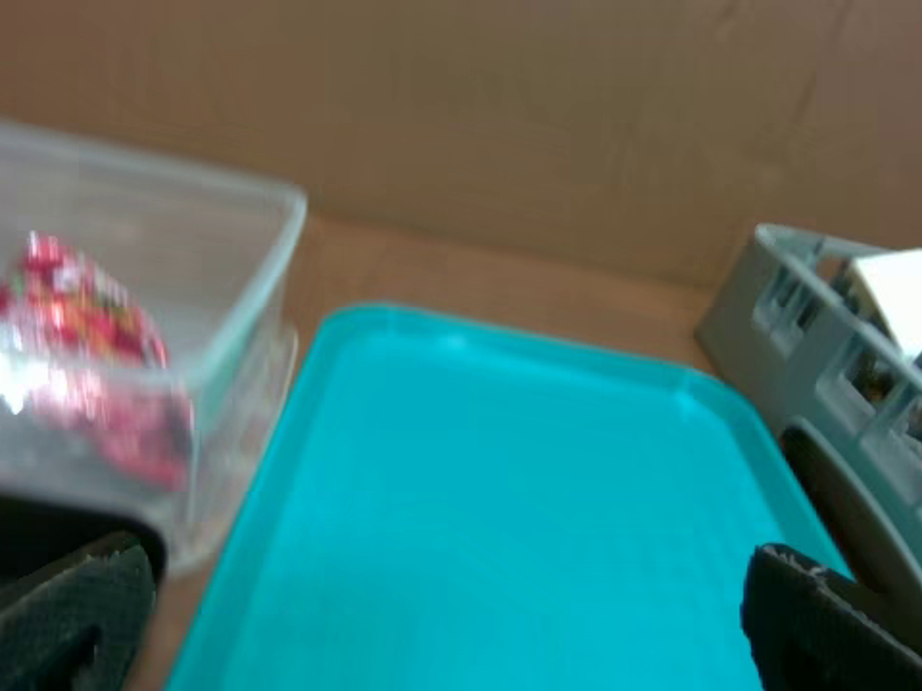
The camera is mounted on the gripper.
left/right shift for the red wrapper @ (60, 309): 183 mm to the left
TCP approach offset of the red wrapper @ (60, 309): 198 mm
